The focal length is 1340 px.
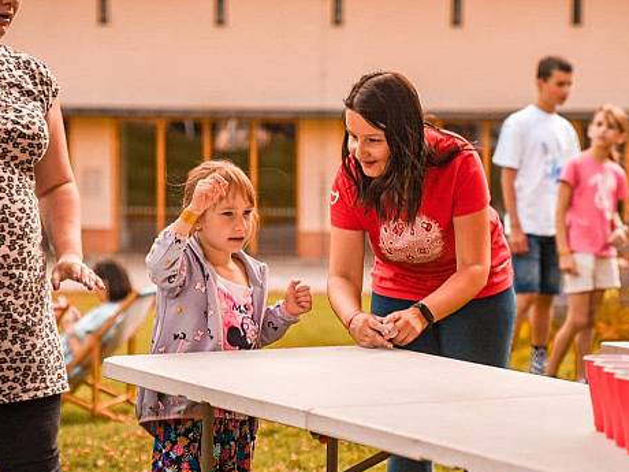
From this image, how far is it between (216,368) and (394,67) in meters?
11.3

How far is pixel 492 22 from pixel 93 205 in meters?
4.86

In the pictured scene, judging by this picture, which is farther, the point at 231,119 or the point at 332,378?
the point at 231,119

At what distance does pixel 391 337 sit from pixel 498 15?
12200 mm

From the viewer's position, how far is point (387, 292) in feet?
10.8

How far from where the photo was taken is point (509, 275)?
3.31m

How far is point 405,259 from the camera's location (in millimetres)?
3170

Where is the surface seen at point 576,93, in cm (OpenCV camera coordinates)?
(301, -163, 1530)

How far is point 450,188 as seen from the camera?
121 inches

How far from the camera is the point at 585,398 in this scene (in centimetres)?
241

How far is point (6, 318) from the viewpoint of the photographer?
8.77ft

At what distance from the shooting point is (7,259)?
8.76 ft

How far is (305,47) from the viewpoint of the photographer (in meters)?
14.6

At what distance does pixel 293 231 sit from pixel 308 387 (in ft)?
37.2

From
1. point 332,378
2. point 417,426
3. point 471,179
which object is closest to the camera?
point 417,426

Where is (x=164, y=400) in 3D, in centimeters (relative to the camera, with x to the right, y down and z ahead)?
(-32, 36, 290)

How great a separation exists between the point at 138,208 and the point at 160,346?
36.4 feet

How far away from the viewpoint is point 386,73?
119 inches

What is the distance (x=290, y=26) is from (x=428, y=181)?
11.4m

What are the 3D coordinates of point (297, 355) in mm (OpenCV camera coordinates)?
(-38, 266, 2990)

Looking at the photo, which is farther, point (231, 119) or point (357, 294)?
point (231, 119)

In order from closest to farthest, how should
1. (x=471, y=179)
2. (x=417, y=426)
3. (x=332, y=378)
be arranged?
(x=417, y=426), (x=332, y=378), (x=471, y=179)

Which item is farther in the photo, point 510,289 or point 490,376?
point 510,289
